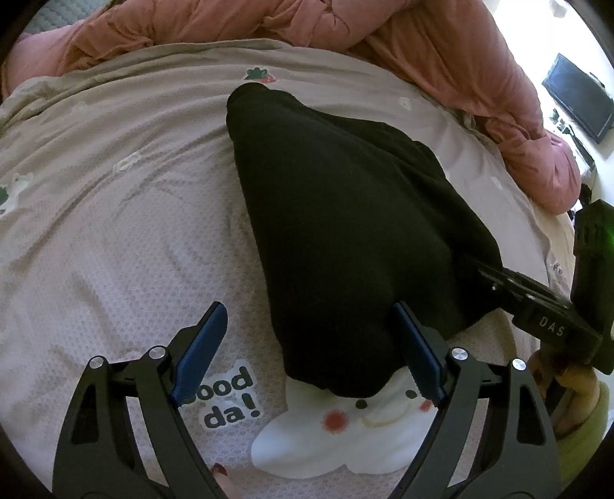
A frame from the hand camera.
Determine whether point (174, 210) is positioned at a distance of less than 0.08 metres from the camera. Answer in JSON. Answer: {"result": false}
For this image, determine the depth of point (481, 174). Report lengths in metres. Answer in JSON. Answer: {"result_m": 0.333}
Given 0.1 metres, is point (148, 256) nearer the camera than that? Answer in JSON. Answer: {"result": false}
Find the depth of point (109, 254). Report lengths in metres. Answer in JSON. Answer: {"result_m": 0.127}
